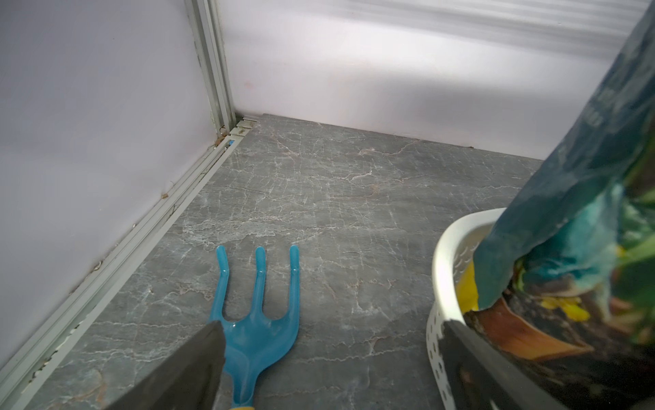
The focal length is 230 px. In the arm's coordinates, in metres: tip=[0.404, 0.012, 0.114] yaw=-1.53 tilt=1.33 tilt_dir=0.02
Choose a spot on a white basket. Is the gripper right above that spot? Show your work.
White basket: at (460, 240)
Going straight down, the gripper lands at: (317, 395)
Error right in the image ≈ 0.088 m
Error up in the image ≈ 0.061 m
Image right, in the arm's axes = (cos(yaw), sin(yaw)) = (cos(-1.53), sin(-1.53)) = (0.041, -0.999)
Image up, in the arm's axes = (-sin(yaw), cos(yaw)) = (0.999, 0.041)
Move = error right × image right + error up × image up = 0.088 × (0.041, -0.999) + 0.061 × (0.999, 0.041) = (0.065, -0.085) m
Goal = tip + move = (0.404, 0.012) + (0.065, -0.085) = (0.469, -0.073) m
Length of the move = √(0.065² + (-0.085)²) = 0.107 m
Lined up (within 0.02 m)? 0.107 ≥ 0.02, so no
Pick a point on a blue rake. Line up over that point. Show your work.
Blue rake: at (260, 339)
Going straight down, the gripper lands at: (317, 395)
Error right in the image ≈ -0.045 m
Error up in the image ≈ 0.030 m
Image right, in the arm's axes = (cos(yaw), sin(yaw)) = (cos(-1.53), sin(-1.53)) = (0.041, -0.999)
Image up, in the arm's axes = (-sin(yaw), cos(yaw)) = (0.999, 0.041)
Move = error right × image right + error up × image up = -0.045 × (0.041, -0.999) + 0.030 × (0.999, 0.041) = (0.028, 0.046) m
Goal = tip + move = (0.404, 0.012) + (0.028, 0.046) = (0.432, 0.058) m
Length of the move = √(0.028² + 0.046²) = 0.054 m
Lined up before moving (within 0.02 m)? 0.054 ≥ 0.02, so no
